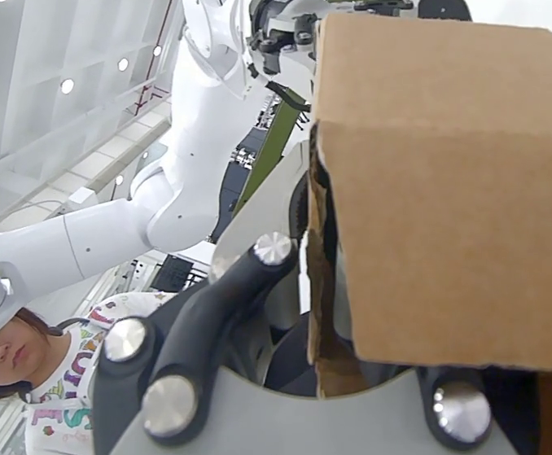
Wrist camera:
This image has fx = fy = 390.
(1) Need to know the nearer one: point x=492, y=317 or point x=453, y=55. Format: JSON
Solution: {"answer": "point x=492, y=317"}
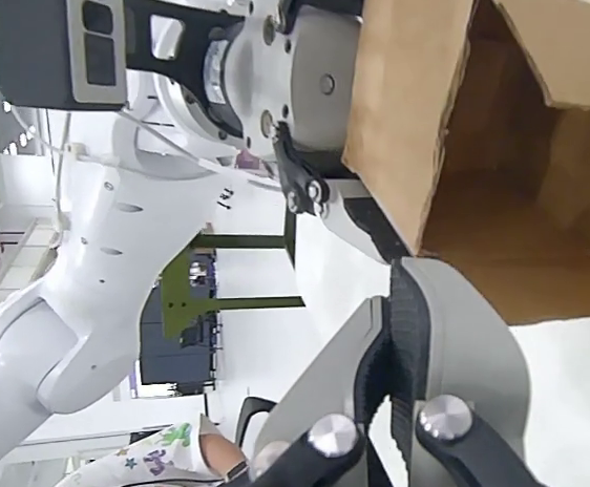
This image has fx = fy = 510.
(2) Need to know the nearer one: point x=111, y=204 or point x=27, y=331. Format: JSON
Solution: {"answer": "point x=111, y=204"}
